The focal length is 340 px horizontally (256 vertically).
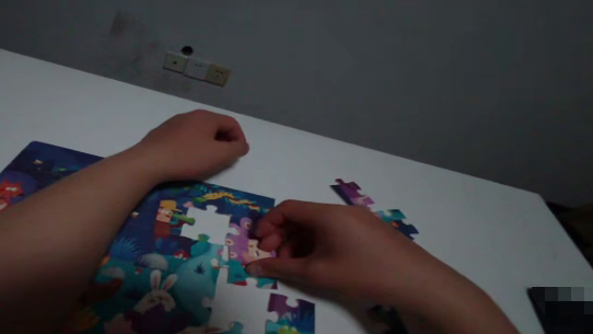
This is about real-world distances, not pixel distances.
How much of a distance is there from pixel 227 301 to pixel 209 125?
0.21 metres

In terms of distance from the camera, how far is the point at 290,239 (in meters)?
0.31

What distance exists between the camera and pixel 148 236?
268mm

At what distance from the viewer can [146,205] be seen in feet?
0.96

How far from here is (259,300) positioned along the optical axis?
27.2 cm

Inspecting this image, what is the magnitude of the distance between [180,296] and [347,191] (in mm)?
266

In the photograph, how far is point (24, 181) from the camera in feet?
0.82

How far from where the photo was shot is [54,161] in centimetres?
28.3

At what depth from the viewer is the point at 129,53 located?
1.18m

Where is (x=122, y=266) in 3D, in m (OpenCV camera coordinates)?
(-0.136, 0.103, 0.236)

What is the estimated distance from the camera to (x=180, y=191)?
12.89 inches

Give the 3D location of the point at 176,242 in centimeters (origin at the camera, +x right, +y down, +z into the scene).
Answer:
(-10.3, 8.7, 27.8)

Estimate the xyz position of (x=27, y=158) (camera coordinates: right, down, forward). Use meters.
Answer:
(-0.251, -0.016, 0.271)

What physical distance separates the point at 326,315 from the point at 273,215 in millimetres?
124

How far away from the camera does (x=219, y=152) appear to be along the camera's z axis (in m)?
0.33

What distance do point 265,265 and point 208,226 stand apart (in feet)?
0.24
